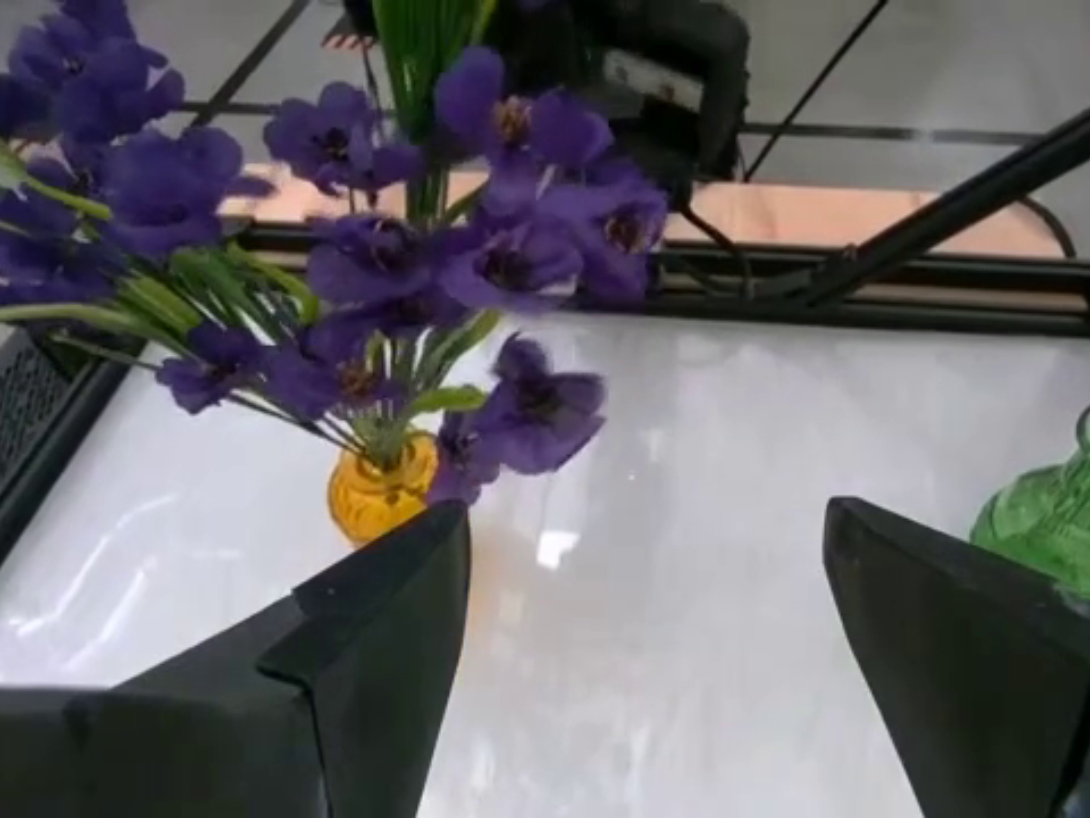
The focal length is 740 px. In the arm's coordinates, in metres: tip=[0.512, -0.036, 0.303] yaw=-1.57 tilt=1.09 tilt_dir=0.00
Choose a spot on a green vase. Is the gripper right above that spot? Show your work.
Green vase: pixel (1063, 521)
Spot straight below the gripper: below the picture
Error right in the picture ≈ 0.219 m
Error up in the picture ≈ 0.141 m
Picture right, in the arm's axes = (cos(yaw), sin(yaw)) = (cos(-1.57), sin(-1.57)) = (0.001, -1.000)
Picture up, in the arm's axes = (-sin(yaw), cos(yaw)) = (1.000, 0.001)
Move = error right · picture right + error up · picture up = 0.219 · (0.001, -1.000) + 0.141 · (1.000, 0.001) = (0.141, -0.219) m
New position = tip + move = (0.512, -0.036) + (0.141, -0.219) = (0.653, -0.255) m
Length of the move = √(0.141² + (-0.219)²) = 0.260 m
Lined up (within 0.02 m)? 0.260 ≥ 0.02, so no
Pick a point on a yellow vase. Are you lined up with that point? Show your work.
Yellow vase: pixel (378, 498)
Spot straight below the gripper: below the picture
Error right in the picture ≈ -0.113 m
Error up in the picture ≈ 0.157 m
Picture right, in the arm's axes = (cos(yaw), sin(yaw)) = (cos(-1.57), sin(-1.57)) = (0.001, -1.000)
Picture up, in the arm's axes = (-sin(yaw), cos(yaw)) = (1.000, 0.001)
Move = error right · picture right + error up · picture up = -0.113 · (0.001, -1.000) + 0.157 · (1.000, 0.001) = (0.157, 0.113) m
New position = tip + move = (0.512, -0.036) + (0.157, 0.113) = (0.669, 0.077) m
Length of the move = √(0.157² + 0.113²) = 0.193 m
Lined up (within 0.02 m)? 0.193 ≥ 0.02, so no
